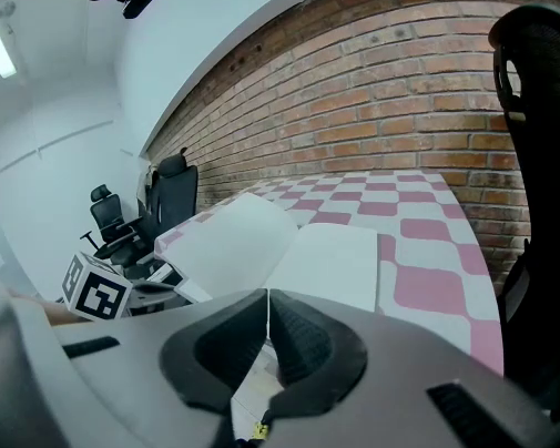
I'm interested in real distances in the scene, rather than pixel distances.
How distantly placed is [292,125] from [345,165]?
280 mm

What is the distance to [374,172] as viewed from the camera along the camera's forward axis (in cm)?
54.7

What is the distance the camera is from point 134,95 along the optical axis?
1.149 meters

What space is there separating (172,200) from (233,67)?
0.934 m

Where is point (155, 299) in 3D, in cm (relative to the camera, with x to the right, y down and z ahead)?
(-19.2, 12.5, 21.7)

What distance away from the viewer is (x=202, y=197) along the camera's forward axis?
58.05 inches

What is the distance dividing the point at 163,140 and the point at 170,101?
82.6cm

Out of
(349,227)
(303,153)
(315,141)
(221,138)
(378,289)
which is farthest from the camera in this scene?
(221,138)

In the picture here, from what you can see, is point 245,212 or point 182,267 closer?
point 182,267

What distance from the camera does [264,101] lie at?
642mm

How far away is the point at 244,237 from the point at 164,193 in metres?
1.199

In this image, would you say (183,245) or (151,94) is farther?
(151,94)

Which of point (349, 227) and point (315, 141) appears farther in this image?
point (315, 141)

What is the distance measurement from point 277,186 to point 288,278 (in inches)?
20.13

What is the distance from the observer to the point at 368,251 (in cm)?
23.4

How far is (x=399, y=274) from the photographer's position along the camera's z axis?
19.2 cm

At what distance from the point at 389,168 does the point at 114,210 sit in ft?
9.310

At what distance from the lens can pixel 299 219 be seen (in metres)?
0.395

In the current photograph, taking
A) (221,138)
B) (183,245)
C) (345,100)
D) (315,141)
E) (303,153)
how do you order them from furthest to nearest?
(221,138) → (303,153) → (315,141) → (345,100) → (183,245)

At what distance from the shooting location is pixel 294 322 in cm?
8.4

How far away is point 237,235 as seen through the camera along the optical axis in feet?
0.856

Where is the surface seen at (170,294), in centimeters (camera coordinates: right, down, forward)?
(-18.5, 12.5, 24.7)

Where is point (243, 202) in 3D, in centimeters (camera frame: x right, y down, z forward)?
(-6.9, -4.1, 31.1)
